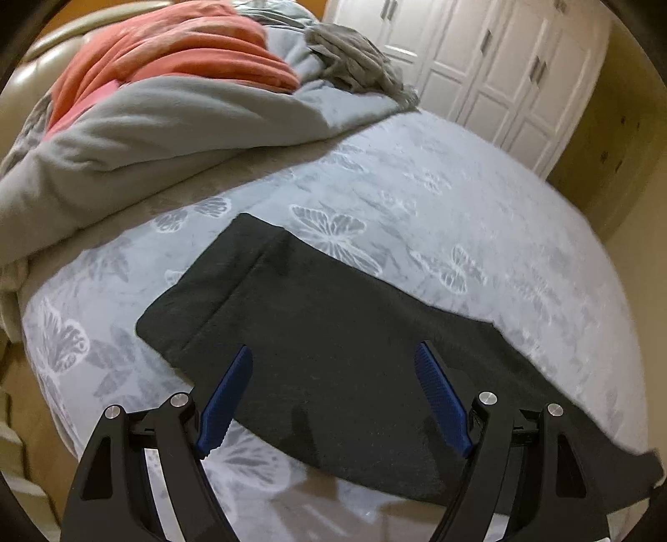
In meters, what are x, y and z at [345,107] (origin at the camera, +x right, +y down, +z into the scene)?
(0.032, -0.494, 0.615)

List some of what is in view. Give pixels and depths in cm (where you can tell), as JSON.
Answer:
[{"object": "orange-red cloth", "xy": [175, 54]}, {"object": "bunched grey blanket", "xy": [167, 129], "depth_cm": 23.3}]

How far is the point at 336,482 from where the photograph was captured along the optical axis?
0.494ft

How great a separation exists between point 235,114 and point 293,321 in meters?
0.303

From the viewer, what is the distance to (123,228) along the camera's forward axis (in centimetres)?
24.8

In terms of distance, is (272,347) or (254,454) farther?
(272,347)

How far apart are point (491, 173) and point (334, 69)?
71.1cm

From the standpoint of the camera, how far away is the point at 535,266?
0.413 metres

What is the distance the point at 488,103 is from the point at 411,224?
189.2 centimetres

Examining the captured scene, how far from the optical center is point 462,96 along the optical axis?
1.410 meters

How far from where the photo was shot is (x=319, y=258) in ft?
0.886

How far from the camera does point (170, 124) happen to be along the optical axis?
231 mm

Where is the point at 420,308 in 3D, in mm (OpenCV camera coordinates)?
(92, 30, 266)

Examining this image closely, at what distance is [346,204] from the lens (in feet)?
1.228

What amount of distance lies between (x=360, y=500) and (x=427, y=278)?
259mm

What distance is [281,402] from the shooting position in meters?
0.180

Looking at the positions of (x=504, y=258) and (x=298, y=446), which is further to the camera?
(x=504, y=258)

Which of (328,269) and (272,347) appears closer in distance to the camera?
(272,347)
